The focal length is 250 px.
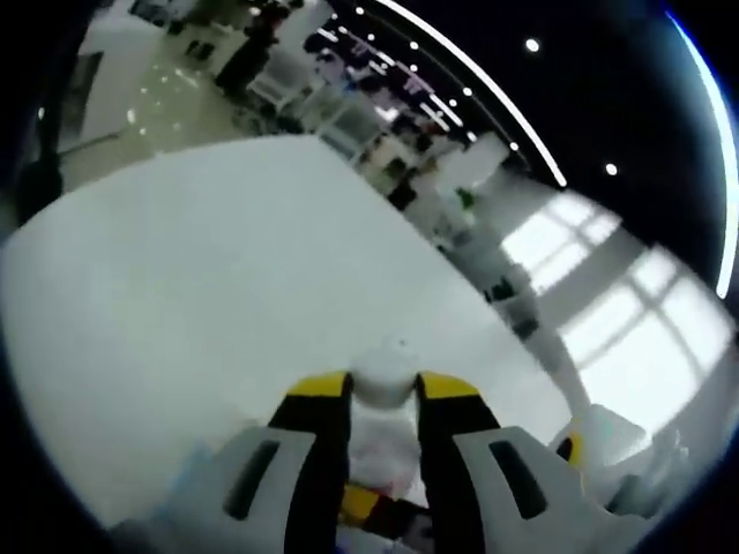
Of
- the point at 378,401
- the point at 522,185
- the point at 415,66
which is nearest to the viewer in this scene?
the point at 378,401

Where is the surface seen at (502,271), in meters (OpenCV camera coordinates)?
(1.398, 0.012, 2.523)

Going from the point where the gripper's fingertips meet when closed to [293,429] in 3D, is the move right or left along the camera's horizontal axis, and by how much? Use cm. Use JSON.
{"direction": "left", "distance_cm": 2.5}

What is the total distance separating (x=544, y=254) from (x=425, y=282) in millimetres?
3392

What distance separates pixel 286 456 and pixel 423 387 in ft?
0.203

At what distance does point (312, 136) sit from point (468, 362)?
2.761ft

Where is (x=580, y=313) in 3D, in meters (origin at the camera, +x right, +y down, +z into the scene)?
(2.282, 0.484, 2.056)

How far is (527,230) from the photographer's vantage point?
12.026 ft

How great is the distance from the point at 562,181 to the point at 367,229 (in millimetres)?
4570

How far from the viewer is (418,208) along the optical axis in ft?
9.254

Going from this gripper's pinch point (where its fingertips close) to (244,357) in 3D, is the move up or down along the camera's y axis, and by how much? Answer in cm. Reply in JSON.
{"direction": "down", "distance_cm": 2.9}

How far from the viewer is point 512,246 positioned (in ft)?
12.336

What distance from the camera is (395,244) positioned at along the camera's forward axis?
0.636 meters

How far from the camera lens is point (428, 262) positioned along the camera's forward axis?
29.34 inches

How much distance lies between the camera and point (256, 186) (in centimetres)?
35.7

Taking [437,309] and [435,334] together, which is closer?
[435,334]

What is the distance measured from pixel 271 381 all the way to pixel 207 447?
94mm

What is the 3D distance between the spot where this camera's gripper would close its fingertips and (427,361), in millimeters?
310

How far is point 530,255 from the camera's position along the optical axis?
3276 millimetres

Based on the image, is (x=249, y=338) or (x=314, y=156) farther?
(x=314, y=156)

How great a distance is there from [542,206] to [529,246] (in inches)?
39.77

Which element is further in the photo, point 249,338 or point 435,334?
point 435,334

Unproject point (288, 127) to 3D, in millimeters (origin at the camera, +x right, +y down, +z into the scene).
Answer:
(-1021, -1610, 2287)

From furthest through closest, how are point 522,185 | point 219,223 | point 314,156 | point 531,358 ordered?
point 522,185 → point 531,358 → point 314,156 → point 219,223

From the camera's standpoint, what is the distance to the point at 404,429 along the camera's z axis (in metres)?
0.261

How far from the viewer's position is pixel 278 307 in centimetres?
25.9

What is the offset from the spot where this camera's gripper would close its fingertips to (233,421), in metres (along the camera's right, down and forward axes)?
(-0.115, 0.072, 0.021)
